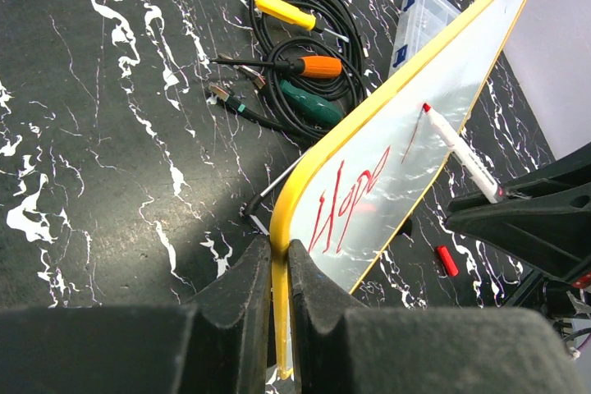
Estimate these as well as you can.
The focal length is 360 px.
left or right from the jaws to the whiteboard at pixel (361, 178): Right
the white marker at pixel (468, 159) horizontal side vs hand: Right
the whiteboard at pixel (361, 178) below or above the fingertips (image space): Above
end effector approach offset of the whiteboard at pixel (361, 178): 4.1cm
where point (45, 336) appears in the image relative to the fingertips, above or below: Below
